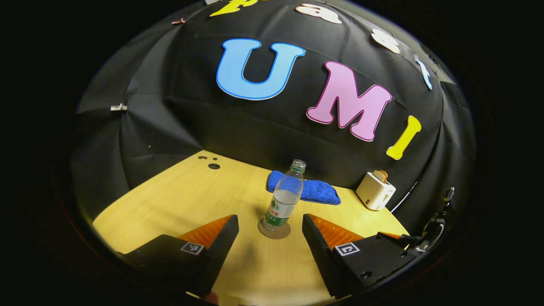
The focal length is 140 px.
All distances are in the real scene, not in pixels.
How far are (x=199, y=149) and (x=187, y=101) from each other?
10.89 inches

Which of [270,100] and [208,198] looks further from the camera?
[270,100]

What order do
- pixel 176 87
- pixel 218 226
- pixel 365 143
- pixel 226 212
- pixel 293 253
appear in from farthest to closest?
pixel 365 143 → pixel 176 87 → pixel 226 212 → pixel 293 253 → pixel 218 226

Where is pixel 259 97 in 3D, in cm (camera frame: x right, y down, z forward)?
(-4.7, -24.4, 46.5)

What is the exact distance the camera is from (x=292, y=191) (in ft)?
0.819

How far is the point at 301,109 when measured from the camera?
0.490 meters

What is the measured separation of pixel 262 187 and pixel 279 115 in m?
0.322

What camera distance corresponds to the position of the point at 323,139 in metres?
0.549

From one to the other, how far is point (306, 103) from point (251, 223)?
19.86 inches

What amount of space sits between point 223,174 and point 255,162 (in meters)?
0.169

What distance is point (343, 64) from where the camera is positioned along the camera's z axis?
0.383 m

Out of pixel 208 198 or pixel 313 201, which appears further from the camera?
pixel 313 201

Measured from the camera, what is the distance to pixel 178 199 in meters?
0.312

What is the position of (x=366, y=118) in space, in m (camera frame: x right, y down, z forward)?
(0.426, -0.188, 0.478)

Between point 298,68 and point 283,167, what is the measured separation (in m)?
0.494

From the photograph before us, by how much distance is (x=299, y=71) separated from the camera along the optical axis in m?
0.420

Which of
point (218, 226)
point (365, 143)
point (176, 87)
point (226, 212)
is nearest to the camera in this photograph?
point (218, 226)

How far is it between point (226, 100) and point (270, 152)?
316mm

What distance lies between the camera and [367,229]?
0.375m

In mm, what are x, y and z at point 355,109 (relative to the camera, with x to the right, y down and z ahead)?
(358, -222, 467)

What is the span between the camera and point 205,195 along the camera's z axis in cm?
37.5

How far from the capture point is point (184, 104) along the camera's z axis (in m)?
0.475

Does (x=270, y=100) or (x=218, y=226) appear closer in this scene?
(x=218, y=226)
